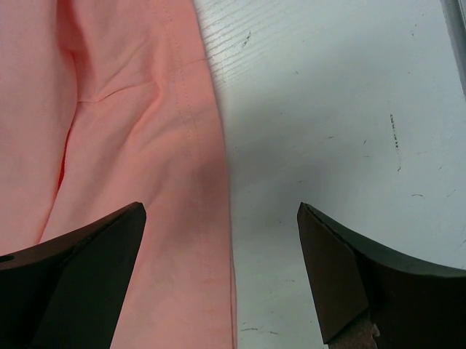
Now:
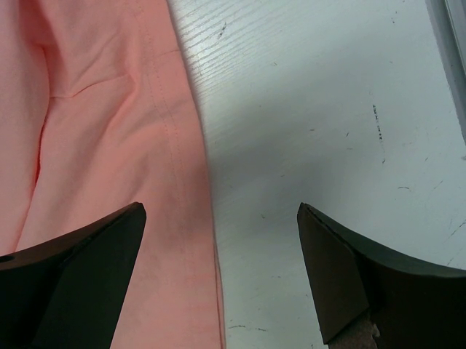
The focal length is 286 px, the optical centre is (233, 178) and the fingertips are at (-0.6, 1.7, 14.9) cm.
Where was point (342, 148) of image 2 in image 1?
[359, 156]
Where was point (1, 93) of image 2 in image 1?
[34, 97]
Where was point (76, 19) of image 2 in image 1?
[108, 27]
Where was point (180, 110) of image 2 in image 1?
[204, 117]
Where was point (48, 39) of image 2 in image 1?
[78, 45]
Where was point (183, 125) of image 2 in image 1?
[206, 131]
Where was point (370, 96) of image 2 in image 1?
[388, 105]
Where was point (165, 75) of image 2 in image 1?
[191, 82]
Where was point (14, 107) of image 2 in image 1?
[45, 111]
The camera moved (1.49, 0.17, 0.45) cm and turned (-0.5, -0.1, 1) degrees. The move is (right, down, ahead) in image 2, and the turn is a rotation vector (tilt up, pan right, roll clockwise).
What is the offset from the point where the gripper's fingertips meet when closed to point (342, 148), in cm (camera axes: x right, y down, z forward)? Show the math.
Same point in image 1: (359, 156)
Lens distortion: small
With the camera's turn undone = (359, 156) rotated by (0.5, 0.1, -1) degrees = (359, 151)
Parallax in x = 359 − 342 = 17 px
Pixels from centre = 359 − 233 = 126 px
Depth = (focal length × move right − pixels from centre × move ahead) / parallax = (286 × 1.49 − 126 × 0.45) / 17 = (426.14 − 56.7) / 17 = 369.44 / 17 = 21.7 cm
Right of the camera = (x − centre x) × depth / focal length = (342 − 233) × 21.7 / 286 = 8.3 cm
Down from the camera = (y − centre y) × depth / focal length = (148 − 178) × 21.7 / 286 = -2.3 cm
From the fingertips = (right, down, depth) − fingertips = (8.3, -2.3, 21.7) − (-0.6, 1.7, 14.9) = (8.9, -4.0, 6.8) cm
Between the fingers? no
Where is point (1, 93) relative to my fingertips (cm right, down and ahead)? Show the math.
Same point in image 1: (34, 97)
Lens distortion: small
With the camera's turn undone = (34, 97) rotated by (0.5, 0.1, -1) degrees = (33, 98)
Parallax in x = 33 − 1 = 32 px
Pixels from centre = 33 − 233 = -200 px
Depth = (focal length × move right − pixels from centre × move ahead) / parallax = (286 × 1.49 − (-200) × 0.45) / 32 = (426.14 − (-90)) / 32 = 516.14 / 32 = 16.1 cm
Right of the camera ≈ -13.3 cm
Down from the camera ≈ -4.9 cm
From the fingertips = (right, down, depth) − fingertips = (-13.3, -4.9, 16.1) − (-0.6, 1.7, 14.9) = (-12.7, -6.6, 1.2) cm
Between the fingers? no
